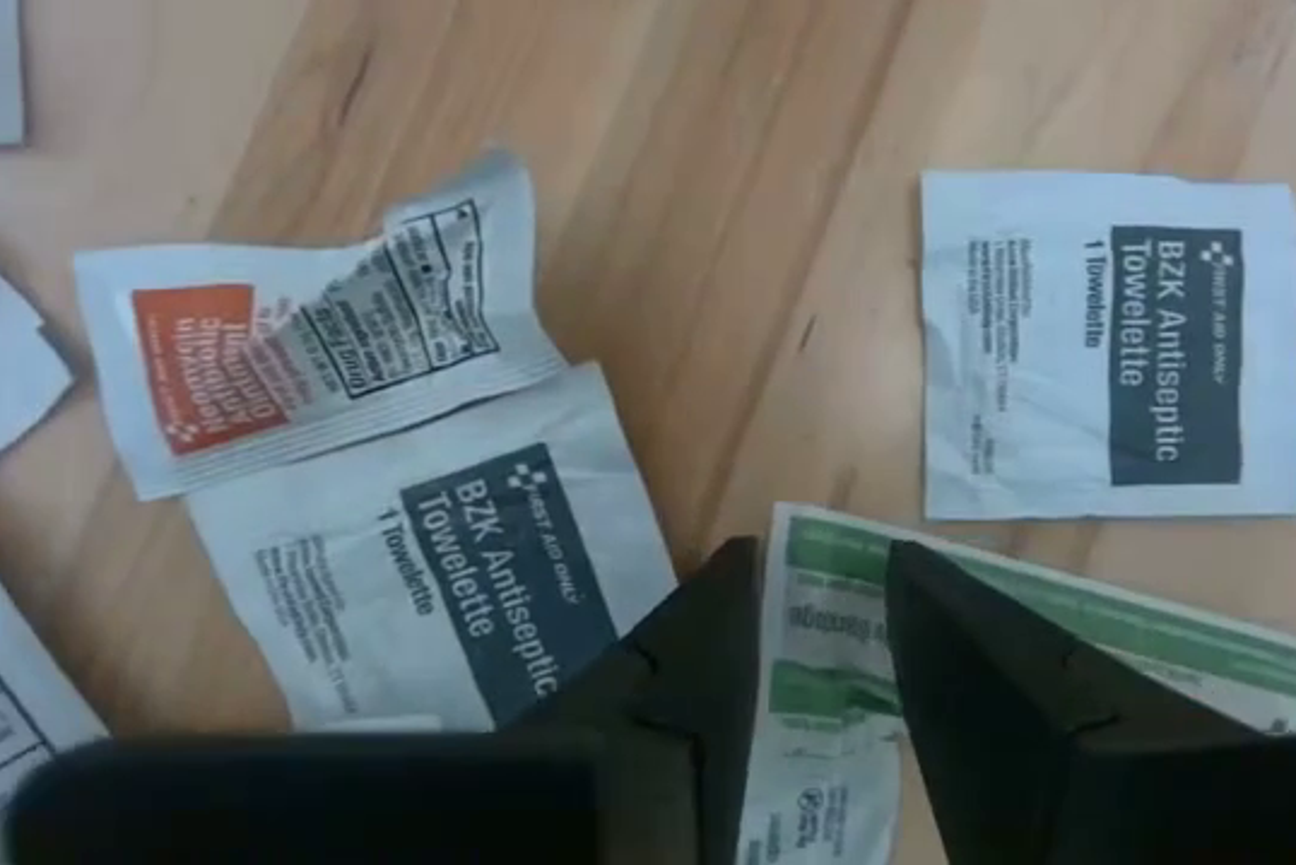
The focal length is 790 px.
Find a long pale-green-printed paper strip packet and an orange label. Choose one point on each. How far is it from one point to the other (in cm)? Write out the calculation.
Long pale-green-printed paper strip packet: pixel (1265, 675), depth ≈ 11.6 cm
Orange label: pixel (215, 405), depth ≈ 10.2 cm
Offset in the image plane ≈ 15.2 cm
Depth offset = 11.6 − 10.2 = 1.4 cm
Total distance = √(offset in the image plane² + depth offset²) = √(15.2² + 1.4²) = 15.3 cm
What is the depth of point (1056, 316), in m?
0.112
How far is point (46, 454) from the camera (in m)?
0.102
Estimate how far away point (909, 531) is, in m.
0.112
